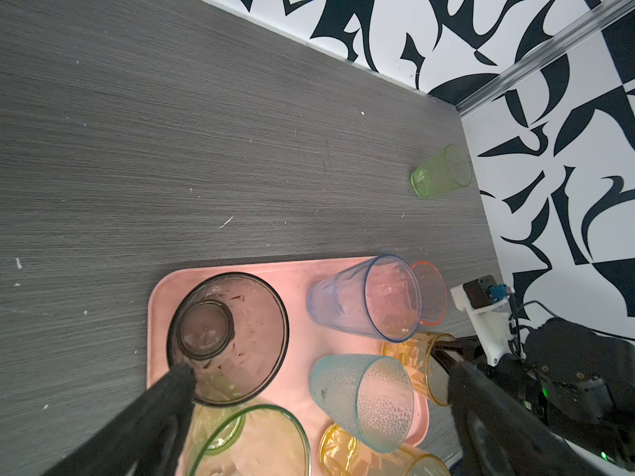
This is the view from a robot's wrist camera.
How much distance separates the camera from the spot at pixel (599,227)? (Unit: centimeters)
57.2 centimetres, roughly.
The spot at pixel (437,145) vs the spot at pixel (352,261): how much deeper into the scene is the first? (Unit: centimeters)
Around 22.6 centimetres deeper.
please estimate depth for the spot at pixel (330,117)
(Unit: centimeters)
About 48.6 centimetres.
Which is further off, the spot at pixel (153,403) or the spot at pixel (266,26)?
It's the spot at pixel (266,26).
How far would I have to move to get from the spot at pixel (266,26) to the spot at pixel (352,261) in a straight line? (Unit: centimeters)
Somewhere around 43.1 centimetres.
